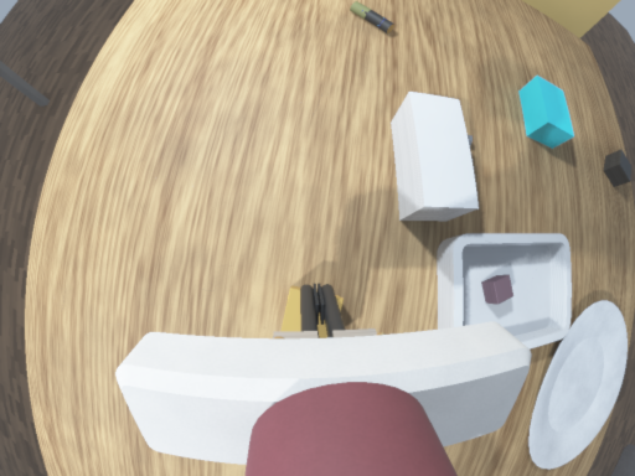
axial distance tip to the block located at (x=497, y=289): 14 mm.
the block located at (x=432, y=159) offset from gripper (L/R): Right by 78 mm.
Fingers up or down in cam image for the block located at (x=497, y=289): Down.
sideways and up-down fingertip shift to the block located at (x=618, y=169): Right by 402 mm; up by 109 mm.
